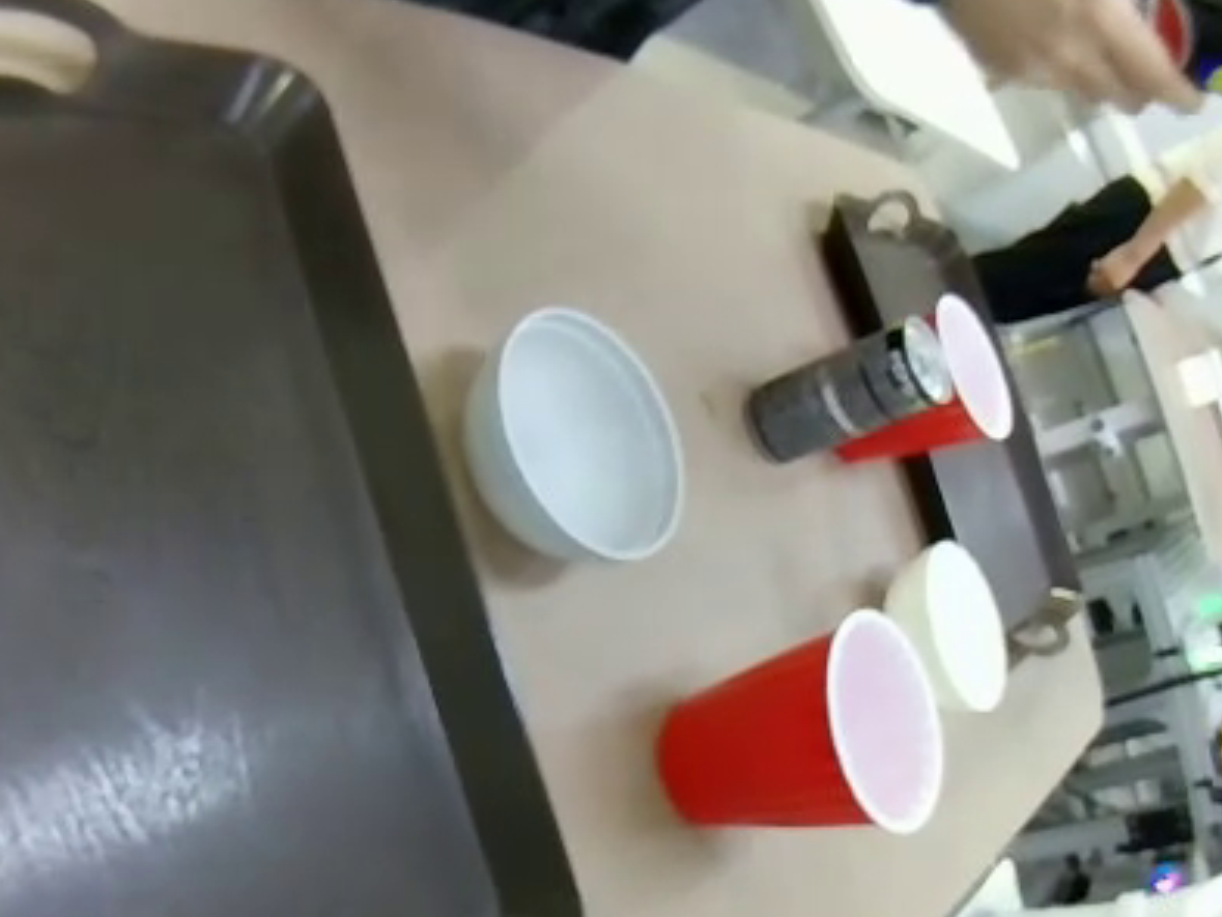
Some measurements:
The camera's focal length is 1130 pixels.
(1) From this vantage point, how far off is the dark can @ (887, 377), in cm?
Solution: The dark can @ (887, 377) sits about 60 cm away.
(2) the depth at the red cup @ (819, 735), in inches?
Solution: Approximately 18 in.
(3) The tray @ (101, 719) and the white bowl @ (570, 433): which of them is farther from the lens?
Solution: I'd go with the white bowl.
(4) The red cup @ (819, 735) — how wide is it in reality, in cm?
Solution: Just about 8 cm.
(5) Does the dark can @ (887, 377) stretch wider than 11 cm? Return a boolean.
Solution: False
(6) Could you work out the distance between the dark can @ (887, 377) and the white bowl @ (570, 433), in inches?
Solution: Estimated: 8 in.
